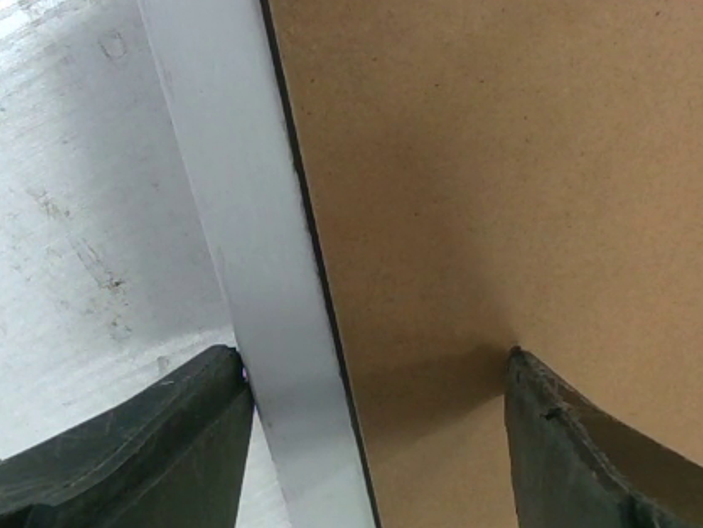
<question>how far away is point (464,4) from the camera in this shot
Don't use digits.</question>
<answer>Twelve centimetres</answer>
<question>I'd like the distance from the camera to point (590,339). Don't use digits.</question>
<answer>Fifteen centimetres</answer>
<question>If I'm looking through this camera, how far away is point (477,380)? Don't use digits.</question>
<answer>Fifteen centimetres</answer>
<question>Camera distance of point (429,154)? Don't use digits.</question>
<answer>Thirteen centimetres</answer>
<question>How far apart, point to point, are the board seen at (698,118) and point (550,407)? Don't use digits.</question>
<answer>Seven centimetres</answer>
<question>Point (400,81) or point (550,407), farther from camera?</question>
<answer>Point (400,81)</answer>
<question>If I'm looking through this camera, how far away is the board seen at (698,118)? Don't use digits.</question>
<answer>Fourteen centimetres</answer>
